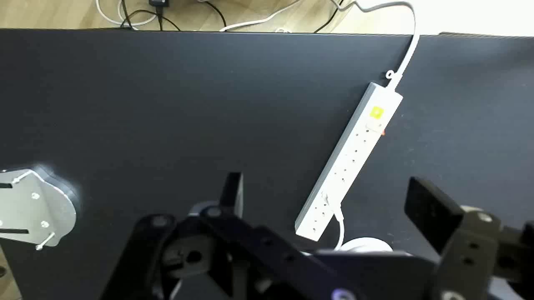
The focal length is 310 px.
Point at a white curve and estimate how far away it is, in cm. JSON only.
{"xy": [366, 245], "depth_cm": 65.7}
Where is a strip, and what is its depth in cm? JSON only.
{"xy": [350, 161], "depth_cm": 56.5}
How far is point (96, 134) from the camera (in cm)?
58.1
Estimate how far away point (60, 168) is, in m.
0.612
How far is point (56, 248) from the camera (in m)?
0.696
